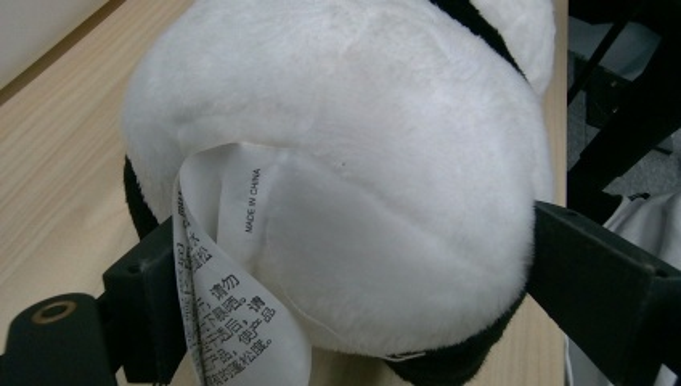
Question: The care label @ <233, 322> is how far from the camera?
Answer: 0.063 m.

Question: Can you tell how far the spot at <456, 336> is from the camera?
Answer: 0.071 m.

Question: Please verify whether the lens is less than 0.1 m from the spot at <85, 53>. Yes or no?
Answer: No.

